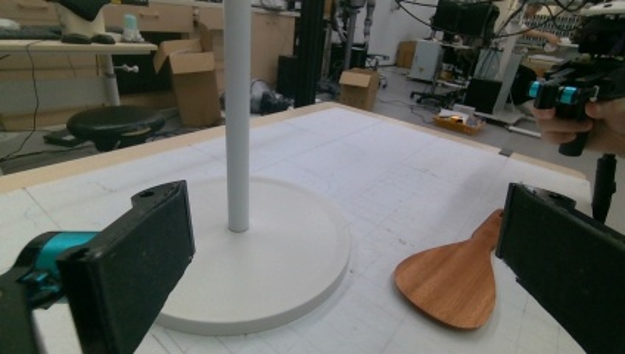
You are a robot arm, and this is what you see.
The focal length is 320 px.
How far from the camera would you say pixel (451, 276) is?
0.275 meters
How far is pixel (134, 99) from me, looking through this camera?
2.139 meters
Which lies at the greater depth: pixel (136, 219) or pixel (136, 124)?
Pixel (136, 124)
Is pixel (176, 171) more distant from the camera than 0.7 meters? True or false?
False
